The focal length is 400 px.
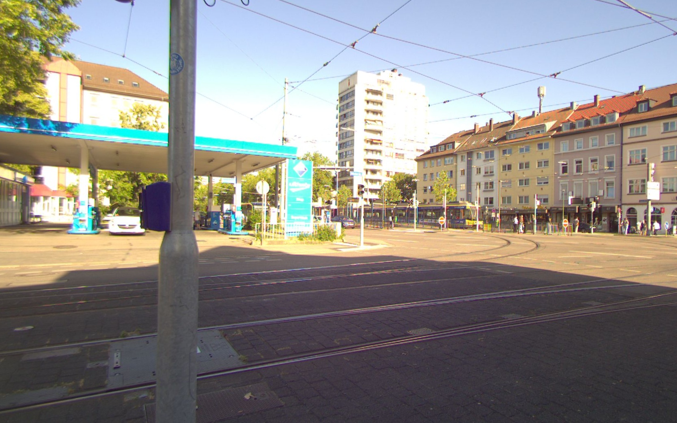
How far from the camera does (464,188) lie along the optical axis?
78.2 m

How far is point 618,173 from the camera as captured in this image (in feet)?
175

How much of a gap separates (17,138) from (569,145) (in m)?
64.7

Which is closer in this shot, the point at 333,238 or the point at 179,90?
the point at 179,90

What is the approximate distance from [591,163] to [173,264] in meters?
67.7

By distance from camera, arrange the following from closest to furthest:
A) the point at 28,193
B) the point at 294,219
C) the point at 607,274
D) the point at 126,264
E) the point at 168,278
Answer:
the point at 168,278, the point at 607,274, the point at 126,264, the point at 294,219, the point at 28,193

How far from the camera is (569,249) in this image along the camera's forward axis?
15.7 metres

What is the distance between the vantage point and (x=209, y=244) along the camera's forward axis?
1644 cm

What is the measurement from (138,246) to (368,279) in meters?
11.1

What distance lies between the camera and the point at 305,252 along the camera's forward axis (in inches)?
583

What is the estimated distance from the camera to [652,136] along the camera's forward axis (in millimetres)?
49930

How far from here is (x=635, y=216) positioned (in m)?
51.7

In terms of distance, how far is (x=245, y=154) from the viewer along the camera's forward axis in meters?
24.3

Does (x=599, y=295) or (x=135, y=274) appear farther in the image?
(x=135, y=274)

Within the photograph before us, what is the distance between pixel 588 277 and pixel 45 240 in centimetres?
1857

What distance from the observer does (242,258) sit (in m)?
12.4

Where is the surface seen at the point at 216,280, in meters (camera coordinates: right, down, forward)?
(-2.43, 1.32, 8.09)

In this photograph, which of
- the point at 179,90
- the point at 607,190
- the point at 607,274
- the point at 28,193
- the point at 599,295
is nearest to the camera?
the point at 179,90

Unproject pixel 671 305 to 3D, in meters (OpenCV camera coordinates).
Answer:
(5.21, 1.41, 6.07)

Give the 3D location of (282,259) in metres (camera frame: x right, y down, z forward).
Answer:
(-1.66, 1.38, 11.98)

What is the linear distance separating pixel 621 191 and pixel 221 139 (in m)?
54.5

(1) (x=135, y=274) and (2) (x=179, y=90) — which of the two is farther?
(1) (x=135, y=274)

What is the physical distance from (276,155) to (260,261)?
14419 millimetres
